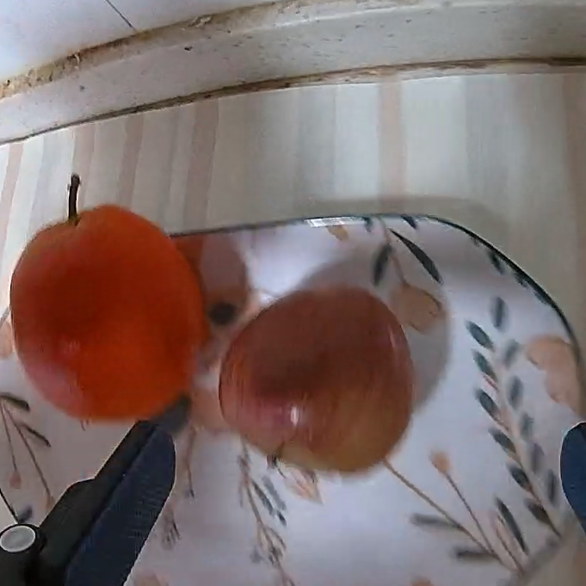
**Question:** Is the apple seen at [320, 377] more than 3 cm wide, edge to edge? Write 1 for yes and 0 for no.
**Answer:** 1

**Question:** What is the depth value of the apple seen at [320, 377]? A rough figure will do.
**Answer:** 16 cm

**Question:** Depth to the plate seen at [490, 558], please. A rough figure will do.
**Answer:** 18 cm

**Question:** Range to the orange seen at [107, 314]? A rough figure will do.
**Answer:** 16 cm

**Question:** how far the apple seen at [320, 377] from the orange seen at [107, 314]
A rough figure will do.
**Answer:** 7 cm

